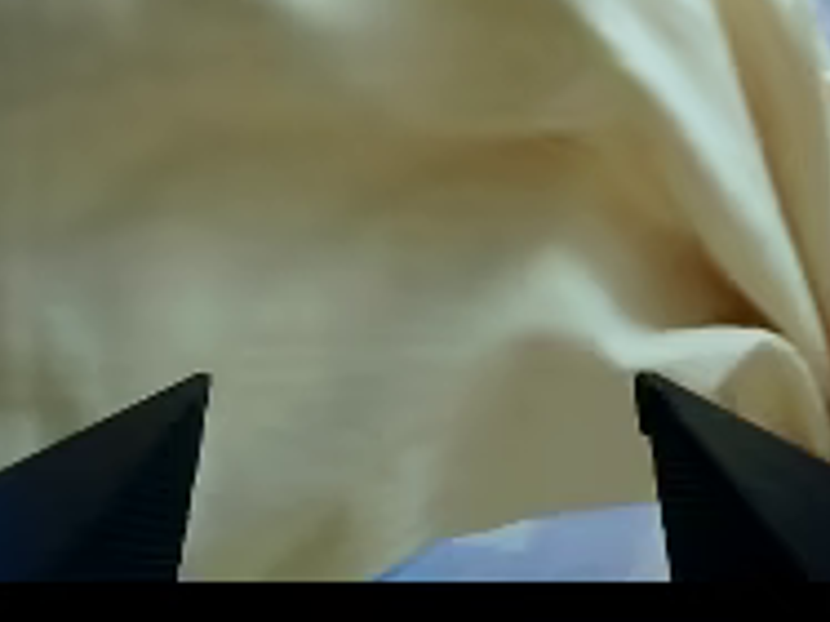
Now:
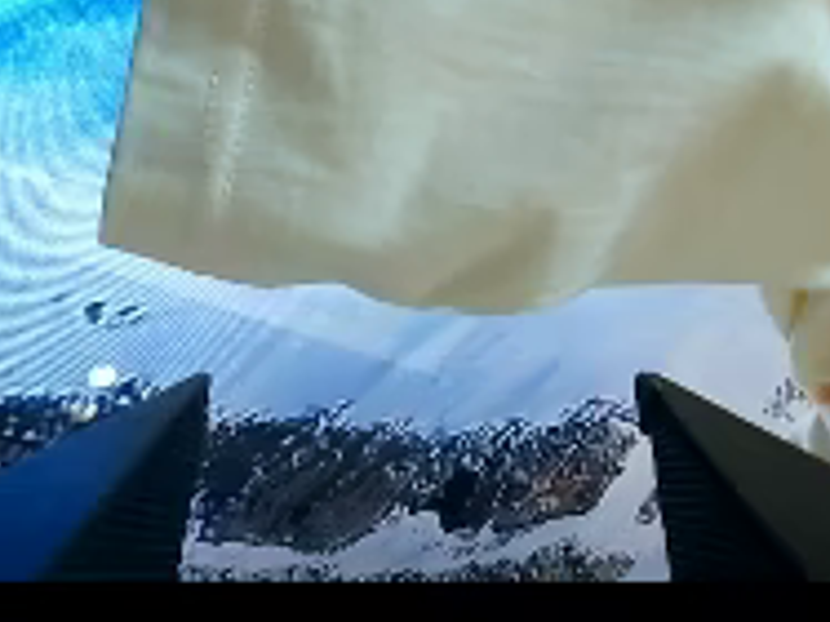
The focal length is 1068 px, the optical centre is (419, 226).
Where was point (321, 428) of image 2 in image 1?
out of view
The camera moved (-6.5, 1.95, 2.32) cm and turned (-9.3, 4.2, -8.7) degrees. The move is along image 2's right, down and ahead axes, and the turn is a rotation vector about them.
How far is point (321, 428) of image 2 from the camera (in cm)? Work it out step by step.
Same point in image 1: out of view, so can't triangulate
Depth ≈ 28.3 cm
